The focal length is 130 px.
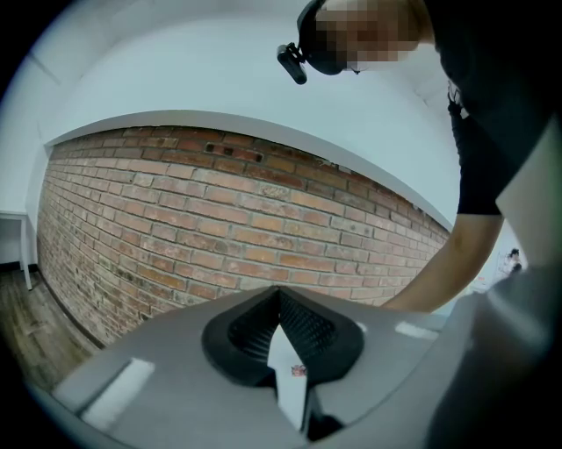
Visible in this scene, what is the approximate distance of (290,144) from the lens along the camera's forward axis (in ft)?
1.355

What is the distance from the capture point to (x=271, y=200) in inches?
17.73

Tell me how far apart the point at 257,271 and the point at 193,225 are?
0.873ft

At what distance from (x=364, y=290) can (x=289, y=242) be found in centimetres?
44.8

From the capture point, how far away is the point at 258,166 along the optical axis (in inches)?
17.51

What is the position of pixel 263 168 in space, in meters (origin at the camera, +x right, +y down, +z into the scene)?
(-0.062, -0.198, 0.448)

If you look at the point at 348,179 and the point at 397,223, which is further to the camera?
the point at 397,223

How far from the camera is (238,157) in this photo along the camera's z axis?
1.416 feet

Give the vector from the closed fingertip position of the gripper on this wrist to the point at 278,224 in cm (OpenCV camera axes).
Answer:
(-1.6, -5.1, 34.2)

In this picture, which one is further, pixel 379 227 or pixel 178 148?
pixel 379 227

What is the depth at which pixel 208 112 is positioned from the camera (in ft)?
0.965

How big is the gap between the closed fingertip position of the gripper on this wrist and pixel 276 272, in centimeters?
35.3

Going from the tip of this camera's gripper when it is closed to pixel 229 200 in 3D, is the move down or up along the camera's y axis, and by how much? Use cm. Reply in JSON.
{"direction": "up", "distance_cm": 13.4}

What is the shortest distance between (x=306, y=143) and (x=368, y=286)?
2.185ft

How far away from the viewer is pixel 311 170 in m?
0.483

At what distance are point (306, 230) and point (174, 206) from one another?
47.5cm

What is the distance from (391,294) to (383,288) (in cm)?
10.5

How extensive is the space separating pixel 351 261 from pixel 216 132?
74.8 centimetres

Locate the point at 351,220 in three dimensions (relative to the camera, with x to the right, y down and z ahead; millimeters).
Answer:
(293, -16, 513)

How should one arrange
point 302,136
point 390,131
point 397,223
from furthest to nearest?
point 397,223, point 390,131, point 302,136

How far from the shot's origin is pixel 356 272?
1.688ft

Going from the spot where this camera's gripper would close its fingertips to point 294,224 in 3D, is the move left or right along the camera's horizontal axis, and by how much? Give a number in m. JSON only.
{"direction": "right", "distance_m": 0.039}

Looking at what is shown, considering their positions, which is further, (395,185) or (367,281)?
(367,281)

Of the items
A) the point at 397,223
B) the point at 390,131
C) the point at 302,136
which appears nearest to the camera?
the point at 302,136

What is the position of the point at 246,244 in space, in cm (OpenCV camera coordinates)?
(-11.6, 6.6, 42.8)

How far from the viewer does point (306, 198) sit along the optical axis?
0.475 meters

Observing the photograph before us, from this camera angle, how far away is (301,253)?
46.4 cm
